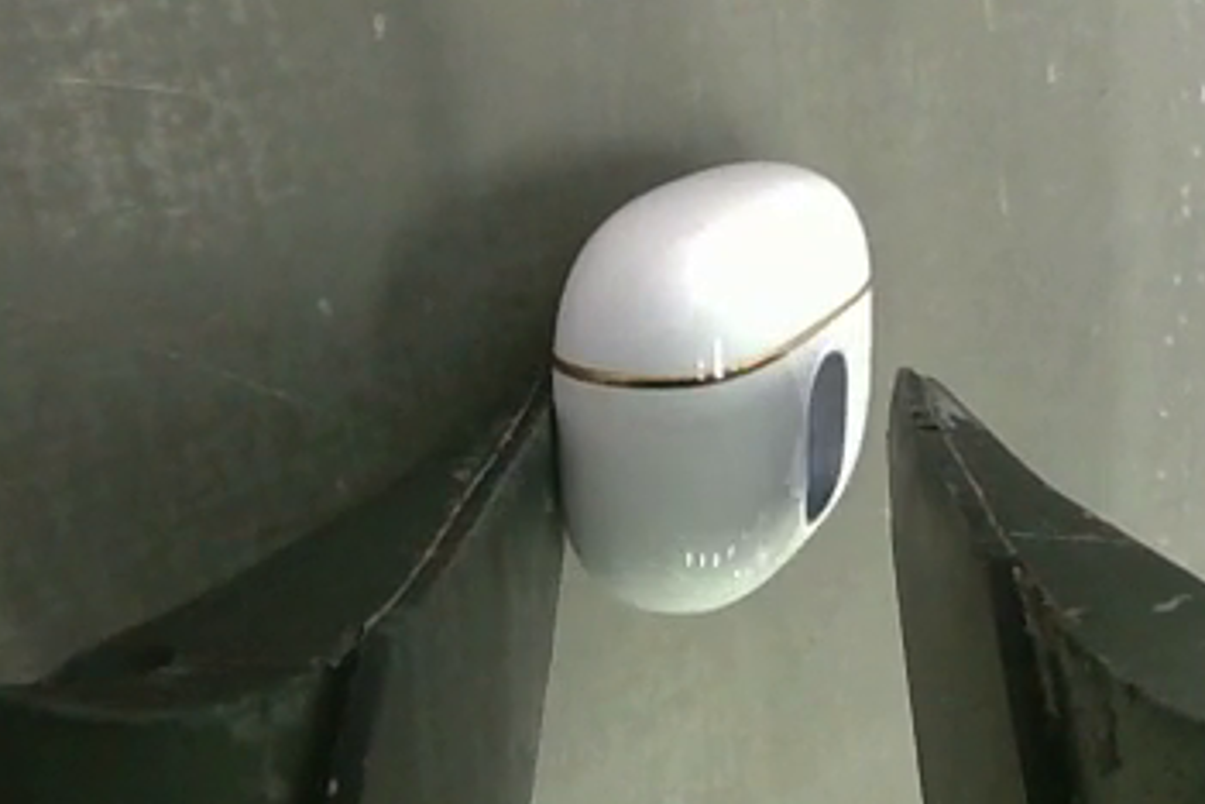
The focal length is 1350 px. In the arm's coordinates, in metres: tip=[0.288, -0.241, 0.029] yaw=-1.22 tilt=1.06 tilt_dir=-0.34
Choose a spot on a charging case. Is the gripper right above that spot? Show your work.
Charging case: pixel (702, 310)
Going straight down, the gripper lands at: (719, 411)
Error right in the image ≈ -0.011 m
Error up in the image ≈ 0.014 m
Image right, in the arm's axes = (cos(yaw), sin(yaw)) = (cos(-1.22), sin(-1.22)) = (0.344, -0.939)
Image up, in the arm's axes = (-sin(yaw), cos(yaw)) = (0.939, 0.344)
Move = error right · image right + error up · image up = -0.011 · (0.344, -0.939) + 0.014 · (0.939, 0.344) = (0.009, 0.015) m
New position = tip + move = (0.288, -0.241) + (0.009, 0.015) = (0.297, -0.226) m
Length of the move = √(0.009² + 0.015²) = 0.017 m
Lined up (within 0.02 m)? 0.017 < 0.02, so yes
